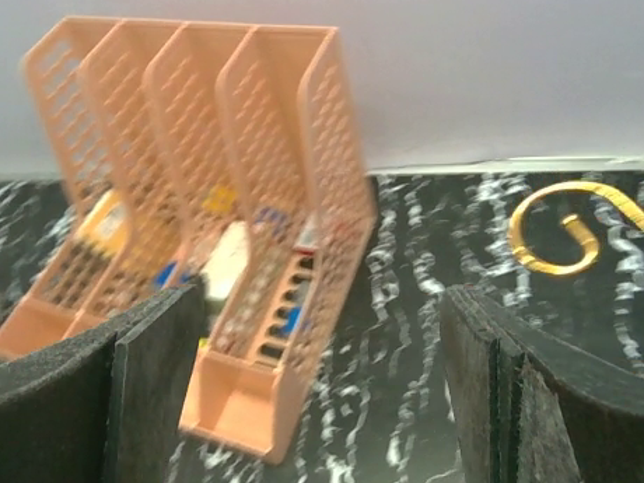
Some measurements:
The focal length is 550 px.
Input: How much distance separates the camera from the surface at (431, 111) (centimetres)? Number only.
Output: 68.8
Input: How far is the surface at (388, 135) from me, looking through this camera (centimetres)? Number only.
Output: 73.1
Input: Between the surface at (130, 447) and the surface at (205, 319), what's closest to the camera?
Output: surface at (130, 447)
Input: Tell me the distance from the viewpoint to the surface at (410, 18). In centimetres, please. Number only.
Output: 59.6
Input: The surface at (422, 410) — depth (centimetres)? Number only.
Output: 54.7
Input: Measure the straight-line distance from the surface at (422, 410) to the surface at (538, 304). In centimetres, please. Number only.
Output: 17.3
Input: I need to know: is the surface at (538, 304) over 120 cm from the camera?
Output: Nope
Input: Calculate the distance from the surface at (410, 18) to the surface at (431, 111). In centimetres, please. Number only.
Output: 12.9
